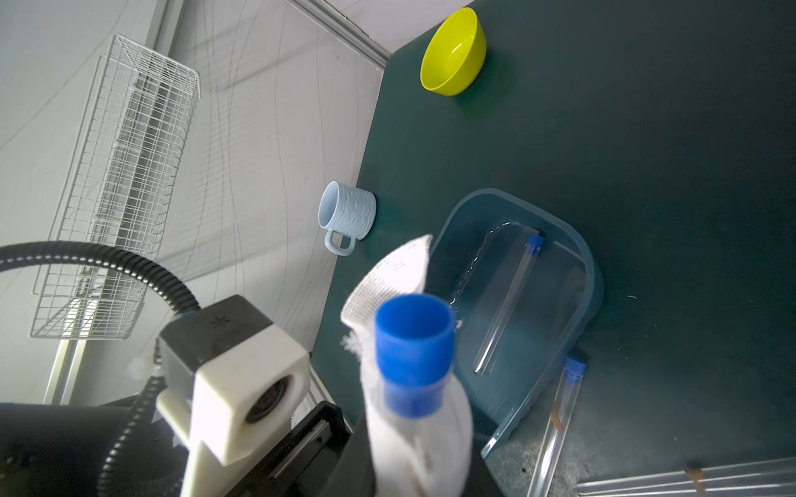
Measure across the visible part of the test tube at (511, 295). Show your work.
Physical size ≈ 16.1 cm
Opposite edges: (476, 374), (538, 235)
Apparent size = √((538 - 476)² + (374 - 235)²) = 152 px
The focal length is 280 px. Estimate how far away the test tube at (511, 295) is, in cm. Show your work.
Distance from the camera = focal length · physical size / apparent size = 280 · 16.1 / 152 = 29.7 cm
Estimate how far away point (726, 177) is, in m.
0.206
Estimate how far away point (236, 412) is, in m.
0.087
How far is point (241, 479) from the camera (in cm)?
11.6
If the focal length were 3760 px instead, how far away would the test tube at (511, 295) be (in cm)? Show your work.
Distance from the camera = focal length · physical size / apparent size = 3760 · 16.1 / 152 = 398.3 cm
